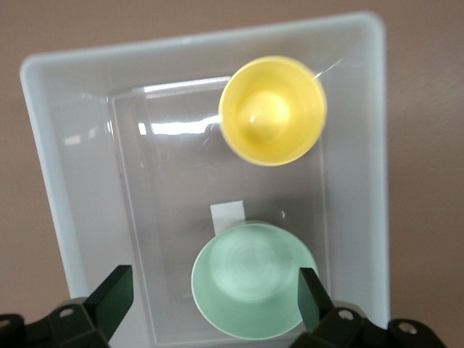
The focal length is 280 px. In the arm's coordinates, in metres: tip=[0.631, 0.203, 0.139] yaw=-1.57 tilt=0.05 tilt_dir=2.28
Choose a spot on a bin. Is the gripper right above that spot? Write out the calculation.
Bin: pixel (50, 181)
Spot straight below the gripper: (229, 218)
Gap right in the image ≈ -0.124 m
Gap up in the image ≈ 0.057 m
Image right, in the arm's axes = (cos(yaw), sin(yaw)) = (cos(-1.57), sin(-1.57)) = (0.001, -1.000)
Image up, in the arm's axes = (-sin(yaw), cos(yaw)) = (1.000, 0.001)
Move = gap right × image right + gap up × image up = -0.124 × (0.001, -1.000) + 0.057 × (1.000, 0.001) = (0.057, 0.124) m
New position = tip + move = (0.631, 0.203) + (0.057, 0.124) = (0.688, 0.327) m
Distance to move = √(0.057² + 0.124²) = 0.136 m
Lined up (within 0.02 m)? 0.136 ≥ 0.02, so no
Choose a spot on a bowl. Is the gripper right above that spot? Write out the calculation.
Bowl: pixel (254, 279)
Spot straight below the gripper: (229, 218)
Gap right in the image ≈ 0.027 m
Gap up in the image ≈ -0.070 m
Image right, in the arm's axes = (cos(yaw), sin(yaw)) = (cos(-1.57), sin(-1.57)) = (0.001, -1.000)
Image up, in the arm's axes = (-sin(yaw), cos(yaw)) = (1.000, 0.001)
Move = gap right × image right + gap up × image up = 0.027 × (0.001, -1.000) + (-0.070) × (1.000, 0.001) = (-0.070, -0.027) m
New position = tip + move = (0.631, 0.203) + (-0.070, -0.027) = (0.561, 0.176) m
Distance to move = √((-0.070)² + (-0.027)²) = 0.075 m
Lined up (within 0.02 m)? 0.075 ≥ 0.02, so no
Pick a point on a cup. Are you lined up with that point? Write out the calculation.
Cup: pixel (272, 110)
Spot straight below the gripper: (229, 218)
Gap right in the image ≈ 0.046 m
Gap up in the image ≈ 0.114 m
Image right, in the arm's axes = (cos(yaw), sin(yaw)) = (cos(-1.57), sin(-1.57)) = (0.001, -1.000)
Image up, in the arm's axes = (-sin(yaw), cos(yaw)) = (1.000, 0.001)
Move = gap right × image right + gap up × image up = 0.046 × (0.001, -1.000) + 0.114 × (1.000, 0.001) = (0.114, -0.046) m
New position = tip + move = (0.631, 0.203) + (0.114, -0.046) = (0.745, 0.157) m
Distance to move = √(0.114² + (-0.046)²) = 0.123 m
Lined up (within 0.02 m)? 0.123 ≥ 0.02, so no
